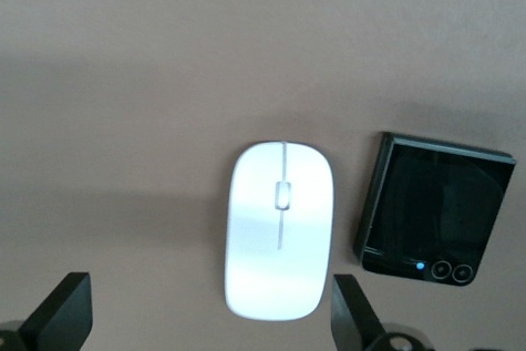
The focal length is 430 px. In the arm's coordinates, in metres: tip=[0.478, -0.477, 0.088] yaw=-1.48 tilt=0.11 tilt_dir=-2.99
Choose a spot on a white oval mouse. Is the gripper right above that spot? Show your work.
White oval mouse: at (279, 228)
Spot straight below the gripper: (219, 211)
Gap right in the image ~ 0.033 m
Gap up in the image ~ -0.002 m
Image right, in the arm's axes = (cos(yaw), sin(yaw)) = (cos(-1.48), sin(-1.48)) = (0.091, -0.996)
Image up, in the arm's axes = (-sin(yaw), cos(yaw)) = (0.996, 0.091)
Move = gap right * image right + gap up * image up = 0.033 * (0.091, -0.996) + (-0.002) * (0.996, 0.091) = (0.001, -0.033) m
Goal = tip + move = (0.478, -0.477) + (0.001, -0.033) = (0.479, -0.510) m
Distance to move = sqrt(0.001**2 + (-0.033)**2) = 0.033 m
Lined up (within 0.02 m)? 0.033 >= 0.02, so no
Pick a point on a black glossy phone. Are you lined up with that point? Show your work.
Black glossy phone: at (434, 217)
Spot straight below the gripper: (219, 211)
Gap right in the image ~ 0.123 m
Gap up in the image ~ -0.002 m
Image right, in the arm's axes = (cos(yaw), sin(yaw)) = (cos(-1.48), sin(-1.48)) = (0.091, -0.996)
Image up, in the arm's axes = (-sin(yaw), cos(yaw)) = (0.996, 0.091)
Move = gap right * image right + gap up * image up = 0.123 * (0.091, -0.996) + (-0.002) * (0.996, 0.091) = (0.009, -0.123) m
Goal = tip + move = (0.478, -0.477) + (0.009, -0.123) = (0.487, -0.600) m
Distance to move = sqrt(0.009**2 + (-0.123)**2) = 0.123 m
Lined up (within 0.02 m)? 0.123 >= 0.02, so no
